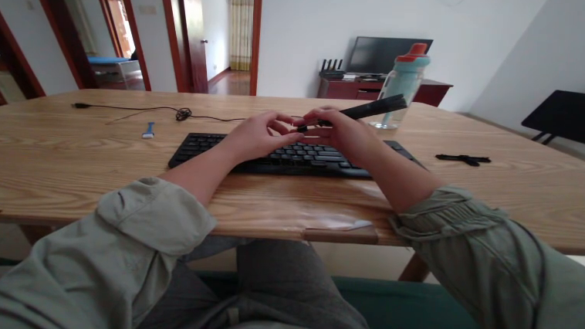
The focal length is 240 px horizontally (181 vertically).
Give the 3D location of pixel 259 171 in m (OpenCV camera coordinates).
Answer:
(-0.055, 0.014, 0.378)

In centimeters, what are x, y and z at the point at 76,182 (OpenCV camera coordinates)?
(-31.8, 3.5, 30.6)

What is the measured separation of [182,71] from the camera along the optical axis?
7.922ft

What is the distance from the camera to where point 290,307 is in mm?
382

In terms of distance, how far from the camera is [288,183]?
14.48 inches

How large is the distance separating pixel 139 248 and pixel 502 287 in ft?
1.01

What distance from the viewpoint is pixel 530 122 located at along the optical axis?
7.822ft

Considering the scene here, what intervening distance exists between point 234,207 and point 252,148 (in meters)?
0.11

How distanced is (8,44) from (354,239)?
3085 millimetres

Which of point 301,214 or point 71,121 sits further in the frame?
point 71,121

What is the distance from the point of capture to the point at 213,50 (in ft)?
14.38

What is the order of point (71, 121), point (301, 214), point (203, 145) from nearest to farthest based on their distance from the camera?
point (301, 214), point (203, 145), point (71, 121)

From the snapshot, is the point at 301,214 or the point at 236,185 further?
the point at 236,185

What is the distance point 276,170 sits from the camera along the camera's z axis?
38.6 centimetres

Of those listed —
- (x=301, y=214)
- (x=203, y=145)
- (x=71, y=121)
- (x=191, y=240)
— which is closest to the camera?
(x=191, y=240)

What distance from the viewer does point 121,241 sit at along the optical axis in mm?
186

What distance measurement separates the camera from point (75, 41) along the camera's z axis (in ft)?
6.62

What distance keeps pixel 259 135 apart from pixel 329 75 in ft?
7.94

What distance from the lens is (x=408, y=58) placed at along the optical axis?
53.6cm

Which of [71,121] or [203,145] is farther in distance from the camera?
[71,121]

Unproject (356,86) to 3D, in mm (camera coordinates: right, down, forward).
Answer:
(615, -1028, 2441)

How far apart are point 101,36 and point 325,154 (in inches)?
282.17

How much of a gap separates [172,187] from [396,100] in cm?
28.9
